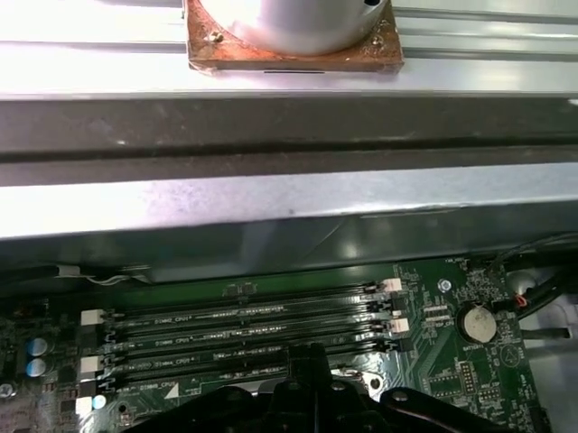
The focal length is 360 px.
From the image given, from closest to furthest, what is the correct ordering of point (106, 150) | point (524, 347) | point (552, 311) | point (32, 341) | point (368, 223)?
point (106, 150), point (368, 223), point (32, 341), point (524, 347), point (552, 311)

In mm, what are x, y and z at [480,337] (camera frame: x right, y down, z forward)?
(108, 66, 199)

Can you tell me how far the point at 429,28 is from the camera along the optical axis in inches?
11.33

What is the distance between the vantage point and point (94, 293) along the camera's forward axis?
0.179 m

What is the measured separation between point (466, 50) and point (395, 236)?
9.24 inches

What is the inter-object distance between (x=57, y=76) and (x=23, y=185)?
0.766 feet

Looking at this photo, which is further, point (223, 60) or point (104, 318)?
point (223, 60)

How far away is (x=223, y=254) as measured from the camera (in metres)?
0.140

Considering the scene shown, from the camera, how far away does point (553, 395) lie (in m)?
0.218

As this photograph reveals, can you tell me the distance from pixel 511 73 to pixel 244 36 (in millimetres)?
217

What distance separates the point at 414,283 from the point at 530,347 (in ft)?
0.309

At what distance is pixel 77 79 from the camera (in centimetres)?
23.0

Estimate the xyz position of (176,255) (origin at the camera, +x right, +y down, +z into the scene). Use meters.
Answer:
(-0.042, 0.014, 0.137)

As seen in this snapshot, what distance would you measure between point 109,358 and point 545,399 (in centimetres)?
25.0

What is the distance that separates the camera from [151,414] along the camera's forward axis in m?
0.169

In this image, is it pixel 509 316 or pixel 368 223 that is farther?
pixel 509 316

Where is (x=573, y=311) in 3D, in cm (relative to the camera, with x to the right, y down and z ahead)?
(19.2, 6.1, 23.7)

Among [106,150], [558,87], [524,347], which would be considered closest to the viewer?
[106,150]

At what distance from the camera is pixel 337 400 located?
0.103m

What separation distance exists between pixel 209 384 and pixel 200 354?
0.015 metres

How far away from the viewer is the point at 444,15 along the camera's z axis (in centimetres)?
29.5

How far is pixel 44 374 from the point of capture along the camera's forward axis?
16.7 cm
